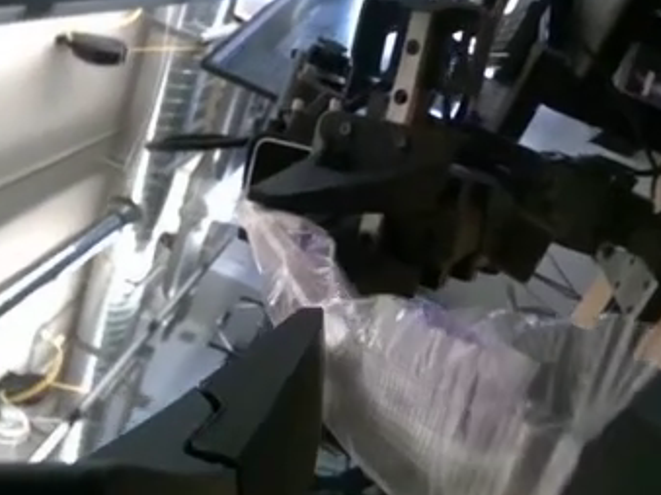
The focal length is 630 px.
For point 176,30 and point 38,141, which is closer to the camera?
point 38,141

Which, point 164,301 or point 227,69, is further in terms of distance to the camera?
point 164,301

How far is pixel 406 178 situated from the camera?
23.4 cm

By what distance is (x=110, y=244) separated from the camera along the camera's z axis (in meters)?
4.575

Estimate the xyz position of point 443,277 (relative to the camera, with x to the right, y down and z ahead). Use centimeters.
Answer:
(4.9, 1.3, 27.2)

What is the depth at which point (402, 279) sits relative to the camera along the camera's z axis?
0.843 feet

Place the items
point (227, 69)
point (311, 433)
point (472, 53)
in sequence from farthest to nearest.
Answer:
1. point (227, 69)
2. point (472, 53)
3. point (311, 433)

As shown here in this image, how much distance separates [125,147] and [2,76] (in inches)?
49.16

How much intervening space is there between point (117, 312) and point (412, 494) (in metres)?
4.942

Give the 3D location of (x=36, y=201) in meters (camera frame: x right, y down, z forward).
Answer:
(-1.774, -0.281, 3.868)

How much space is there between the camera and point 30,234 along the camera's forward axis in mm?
3950

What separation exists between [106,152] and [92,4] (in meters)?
2.209

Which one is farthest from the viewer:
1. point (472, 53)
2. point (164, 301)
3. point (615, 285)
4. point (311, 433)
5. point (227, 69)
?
point (164, 301)

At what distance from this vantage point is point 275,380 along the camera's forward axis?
78mm

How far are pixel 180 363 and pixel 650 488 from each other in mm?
5449

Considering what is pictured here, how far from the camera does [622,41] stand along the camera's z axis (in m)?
0.934

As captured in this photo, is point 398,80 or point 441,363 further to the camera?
point 398,80

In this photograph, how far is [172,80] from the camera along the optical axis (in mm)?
4083

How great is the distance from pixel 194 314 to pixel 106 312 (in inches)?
32.47

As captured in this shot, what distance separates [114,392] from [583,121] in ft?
15.183

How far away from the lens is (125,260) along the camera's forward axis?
15.303ft

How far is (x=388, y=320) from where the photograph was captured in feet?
0.402

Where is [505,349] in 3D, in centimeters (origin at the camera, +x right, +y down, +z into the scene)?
(3.0, 1.7, 10.6)
